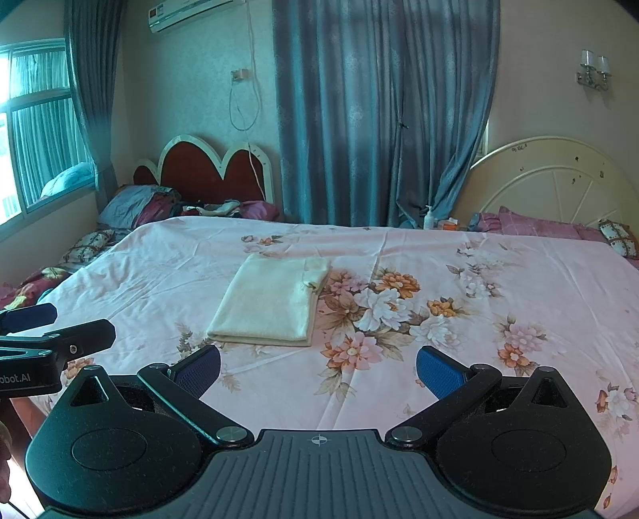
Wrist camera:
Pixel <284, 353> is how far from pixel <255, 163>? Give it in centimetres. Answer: 179.1 cm
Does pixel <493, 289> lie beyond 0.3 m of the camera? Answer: Yes
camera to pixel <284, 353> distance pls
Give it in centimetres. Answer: 46.3 cm
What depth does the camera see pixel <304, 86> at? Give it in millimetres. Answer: 1571 mm
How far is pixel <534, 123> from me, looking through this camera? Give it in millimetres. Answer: 1346 mm
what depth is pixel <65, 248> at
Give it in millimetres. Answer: 1668 mm
